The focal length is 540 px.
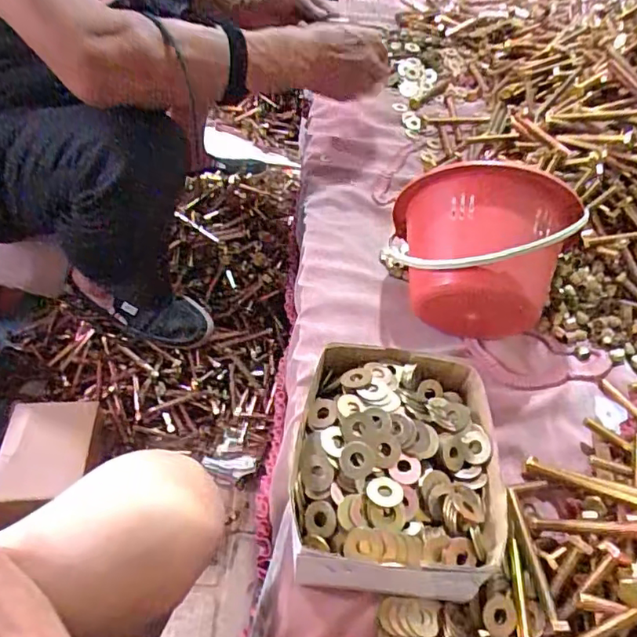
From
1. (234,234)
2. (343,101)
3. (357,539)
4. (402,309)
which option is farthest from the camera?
(234,234)

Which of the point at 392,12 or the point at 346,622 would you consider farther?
the point at 392,12

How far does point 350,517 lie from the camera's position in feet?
1.203

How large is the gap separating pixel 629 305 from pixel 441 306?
0.778 feet

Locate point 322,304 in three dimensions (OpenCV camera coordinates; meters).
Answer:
(0.004, -0.014, 0.568)

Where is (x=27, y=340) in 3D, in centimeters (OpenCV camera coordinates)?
(-55.4, 4.1, 102.9)

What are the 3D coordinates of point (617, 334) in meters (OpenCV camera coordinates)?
(0.316, 0.017, 0.571)

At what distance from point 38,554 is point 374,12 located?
3.033 ft

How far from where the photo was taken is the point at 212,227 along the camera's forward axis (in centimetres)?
95.7

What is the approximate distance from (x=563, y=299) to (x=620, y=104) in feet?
0.921

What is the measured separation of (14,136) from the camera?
0.637m

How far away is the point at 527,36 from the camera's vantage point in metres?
0.939

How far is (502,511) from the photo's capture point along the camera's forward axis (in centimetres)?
37.6

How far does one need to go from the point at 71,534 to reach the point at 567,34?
3.429ft

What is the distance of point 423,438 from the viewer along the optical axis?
0.393m

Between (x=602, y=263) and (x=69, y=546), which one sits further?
(x=602, y=263)

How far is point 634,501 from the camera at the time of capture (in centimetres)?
39.3

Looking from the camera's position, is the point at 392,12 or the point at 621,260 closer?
the point at 621,260

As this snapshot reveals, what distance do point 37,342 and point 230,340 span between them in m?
0.378

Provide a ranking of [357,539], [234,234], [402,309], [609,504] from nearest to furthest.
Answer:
[357,539]
[609,504]
[402,309]
[234,234]

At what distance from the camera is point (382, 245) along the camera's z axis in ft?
2.036

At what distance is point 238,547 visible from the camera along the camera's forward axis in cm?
84.7

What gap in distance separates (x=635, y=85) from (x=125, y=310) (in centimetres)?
80.9
